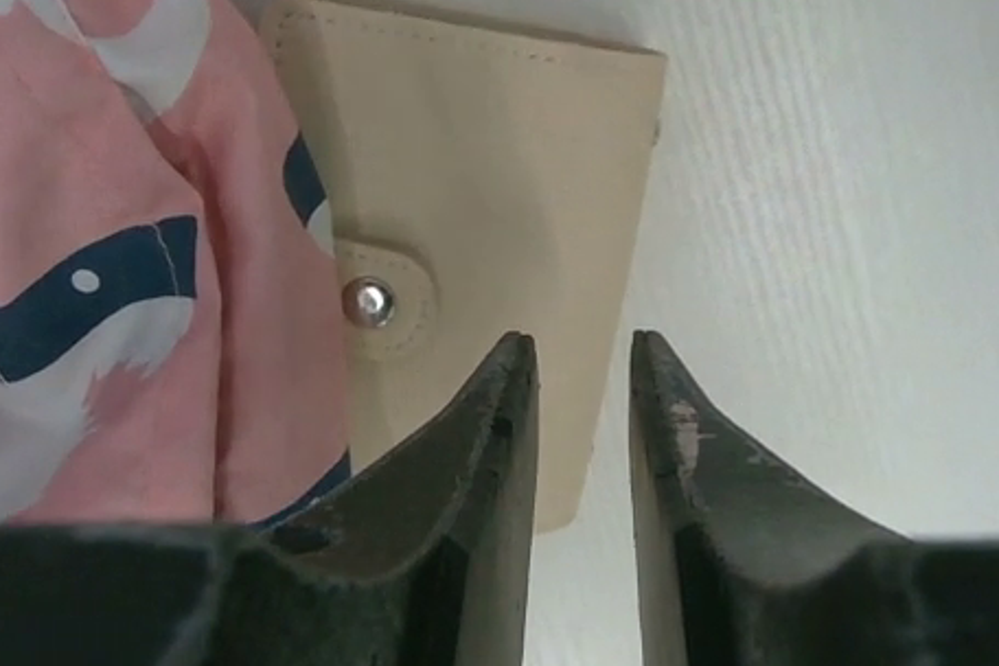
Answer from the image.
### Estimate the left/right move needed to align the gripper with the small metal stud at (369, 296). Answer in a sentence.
The left/right displacement of the small metal stud at (369, 296) relative to the tool tip is 41 mm left.

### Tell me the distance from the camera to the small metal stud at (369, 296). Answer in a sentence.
The image puts the small metal stud at (369, 296) at a depth of 182 mm.

